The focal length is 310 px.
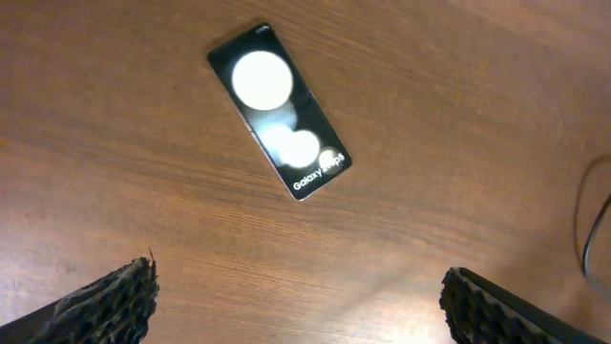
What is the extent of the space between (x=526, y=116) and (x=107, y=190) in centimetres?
46.3

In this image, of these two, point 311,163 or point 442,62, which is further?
point 442,62

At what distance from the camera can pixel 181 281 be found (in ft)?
0.956

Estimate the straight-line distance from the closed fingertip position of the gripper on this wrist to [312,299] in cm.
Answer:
24.3

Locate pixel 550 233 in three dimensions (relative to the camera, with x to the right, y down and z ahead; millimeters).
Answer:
(303, 76, 380)

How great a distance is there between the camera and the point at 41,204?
26.7cm

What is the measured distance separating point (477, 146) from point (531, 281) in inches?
7.11

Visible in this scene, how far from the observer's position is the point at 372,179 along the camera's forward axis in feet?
1.085

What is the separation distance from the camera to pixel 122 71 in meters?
0.279

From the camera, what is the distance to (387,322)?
0.336 meters

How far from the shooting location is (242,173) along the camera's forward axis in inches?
11.90

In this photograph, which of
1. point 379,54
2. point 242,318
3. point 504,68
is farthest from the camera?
point 504,68

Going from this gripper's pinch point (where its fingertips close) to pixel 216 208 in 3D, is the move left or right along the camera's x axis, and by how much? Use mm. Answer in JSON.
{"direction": "left", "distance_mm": 85}

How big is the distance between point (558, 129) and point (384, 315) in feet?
1.027

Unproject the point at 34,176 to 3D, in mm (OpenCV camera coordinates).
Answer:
(-235, 3, 265)

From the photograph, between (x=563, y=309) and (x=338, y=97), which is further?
(x=563, y=309)

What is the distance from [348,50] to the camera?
324 mm

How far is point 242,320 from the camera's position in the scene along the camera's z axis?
0.303 meters

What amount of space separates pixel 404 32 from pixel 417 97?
0.072m

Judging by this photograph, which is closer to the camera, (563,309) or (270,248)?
(270,248)

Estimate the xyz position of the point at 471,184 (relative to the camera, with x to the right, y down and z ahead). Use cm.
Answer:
(19.0, 1.4, 35.6)

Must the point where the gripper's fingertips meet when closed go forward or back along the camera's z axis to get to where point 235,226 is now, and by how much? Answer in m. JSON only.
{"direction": "forward", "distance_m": 0.206}

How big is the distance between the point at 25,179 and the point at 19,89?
0.077 meters

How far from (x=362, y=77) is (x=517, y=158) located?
216 millimetres

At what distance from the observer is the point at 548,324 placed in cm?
6.1

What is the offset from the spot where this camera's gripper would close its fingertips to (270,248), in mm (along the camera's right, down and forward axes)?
(-34, 42, 213)

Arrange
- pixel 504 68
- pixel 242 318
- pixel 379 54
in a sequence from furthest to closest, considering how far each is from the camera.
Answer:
pixel 504 68, pixel 379 54, pixel 242 318
